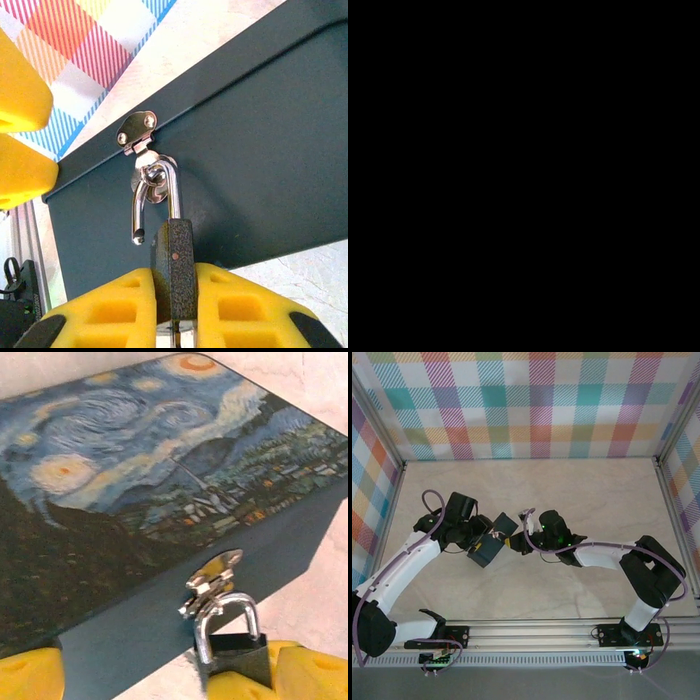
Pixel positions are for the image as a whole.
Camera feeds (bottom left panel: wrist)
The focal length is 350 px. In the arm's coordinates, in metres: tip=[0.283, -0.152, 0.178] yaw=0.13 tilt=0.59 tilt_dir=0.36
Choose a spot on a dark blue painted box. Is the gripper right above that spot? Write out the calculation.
Dark blue painted box: at (92, 496)
Going straight down, the gripper lands at: (129, 625)
Offset right in the picture ~ 0.005 m (measured parallel to the ground, though from here the point appears left of the landing spot)
Offset up in the picture ~ 0.035 m
Picture right, in the arm's axes = (cos(yaw), sin(yaw)) = (cos(0.13), sin(0.13)) = (0.992, 0.130)
Picture up, in the arm's axes = (-sin(yaw), cos(yaw)) = (-0.130, 0.992)
Move = offset right * picture right + offset up * picture up = 0.005 * (0.992, 0.130) + 0.035 * (-0.130, 0.992) = (0.000, 0.035) m
Goal = tip + move = (0.283, -0.152) + (0.000, 0.035) = (0.283, -0.117) m
Distance to move = sqrt(0.000**2 + 0.035**2) = 0.035 m
Lined up (within 0.02 m)? 0.035 >= 0.02, so no
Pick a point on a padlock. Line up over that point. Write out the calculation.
Padlock: at (236, 651)
Going straight down, the gripper lands at: (129, 625)
Offset right in the picture ~ 0.049 m
Offset up in the picture ~ -0.030 m
Picture right, in the arm's axes = (cos(yaw), sin(yaw)) = (cos(0.13), sin(0.13)) = (0.992, 0.130)
Picture up, in the arm's axes = (-sin(yaw), cos(yaw)) = (-0.130, 0.992)
Move = offset right * picture right + offset up * picture up = 0.049 * (0.992, 0.130) + (-0.030) * (-0.130, 0.992) = (0.053, -0.023) m
Goal = tip + move = (0.283, -0.152) + (0.053, -0.023) = (0.336, -0.175) m
Distance to move = sqrt(0.053**2 + (-0.023)**2) = 0.058 m
Lined up to begin with (within 0.02 m)? 0.058 >= 0.02, so no
